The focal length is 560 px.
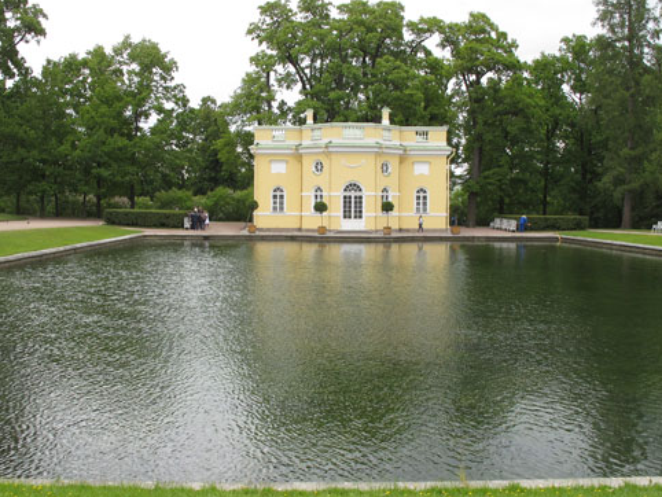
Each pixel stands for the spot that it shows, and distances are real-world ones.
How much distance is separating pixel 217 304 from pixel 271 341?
3.04 metres

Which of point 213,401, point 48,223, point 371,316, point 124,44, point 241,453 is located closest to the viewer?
point 241,453

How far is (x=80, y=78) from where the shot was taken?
39.1 metres

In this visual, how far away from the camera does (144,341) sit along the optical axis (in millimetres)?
8369

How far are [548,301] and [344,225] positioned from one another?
2094cm

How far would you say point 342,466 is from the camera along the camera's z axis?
15.5 feet

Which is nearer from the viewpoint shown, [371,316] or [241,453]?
[241,453]

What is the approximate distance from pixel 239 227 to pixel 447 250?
53.3 ft

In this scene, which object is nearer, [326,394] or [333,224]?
[326,394]

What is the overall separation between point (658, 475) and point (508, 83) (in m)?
34.7

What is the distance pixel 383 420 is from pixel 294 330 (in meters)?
3.58

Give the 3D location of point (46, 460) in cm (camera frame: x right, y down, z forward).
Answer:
(-240, 178, 476)

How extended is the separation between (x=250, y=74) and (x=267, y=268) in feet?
81.9

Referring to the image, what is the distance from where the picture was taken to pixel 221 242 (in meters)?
26.7

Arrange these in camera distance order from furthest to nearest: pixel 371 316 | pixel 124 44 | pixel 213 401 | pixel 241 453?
1. pixel 124 44
2. pixel 371 316
3. pixel 213 401
4. pixel 241 453

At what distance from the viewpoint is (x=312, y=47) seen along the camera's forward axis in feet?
117

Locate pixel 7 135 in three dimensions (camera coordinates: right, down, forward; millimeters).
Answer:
(-20790, -7293, 35157)

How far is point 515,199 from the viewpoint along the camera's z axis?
43.4 metres

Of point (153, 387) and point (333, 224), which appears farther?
point (333, 224)

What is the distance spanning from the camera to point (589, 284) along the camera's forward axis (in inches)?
568

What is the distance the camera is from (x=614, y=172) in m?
34.9

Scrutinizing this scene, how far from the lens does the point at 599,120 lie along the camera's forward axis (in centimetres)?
3817

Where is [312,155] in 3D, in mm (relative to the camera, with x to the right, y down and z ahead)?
(-1099, -5490, 32520)
